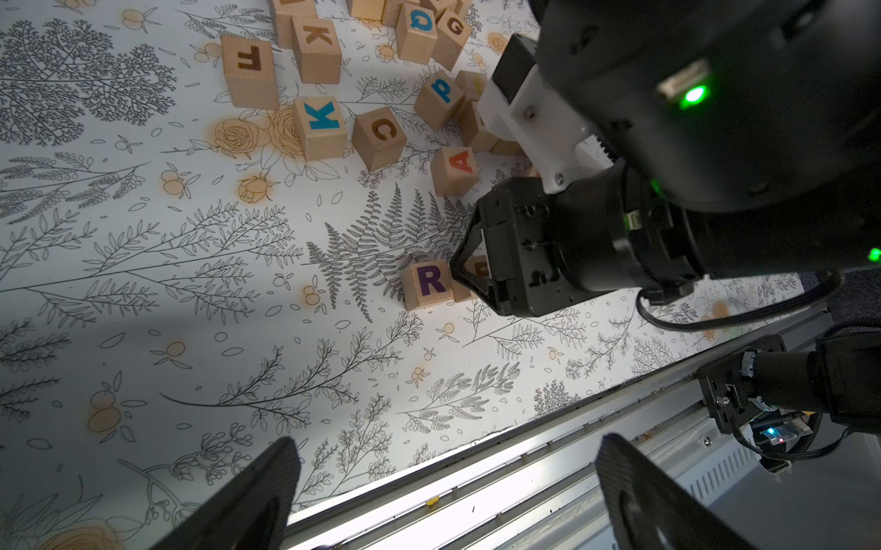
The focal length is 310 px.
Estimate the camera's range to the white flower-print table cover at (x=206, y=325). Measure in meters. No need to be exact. roughly 0.19 meters
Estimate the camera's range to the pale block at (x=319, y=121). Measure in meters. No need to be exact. roughly 0.22 meters
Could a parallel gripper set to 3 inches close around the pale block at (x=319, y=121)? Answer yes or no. yes
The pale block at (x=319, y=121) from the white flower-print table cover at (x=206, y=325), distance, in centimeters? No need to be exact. roughly 15 centimeters
